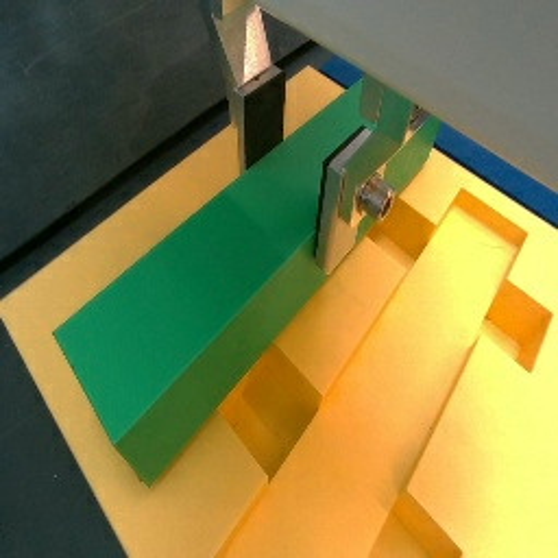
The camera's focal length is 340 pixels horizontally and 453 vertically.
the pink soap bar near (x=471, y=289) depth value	Not in view
the spot at (x=155, y=450) camera depth	108 mm
depth of the long matte green rectangular bar near (x=208, y=308)	109 mm
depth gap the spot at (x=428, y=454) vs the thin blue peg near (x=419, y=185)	Not in view
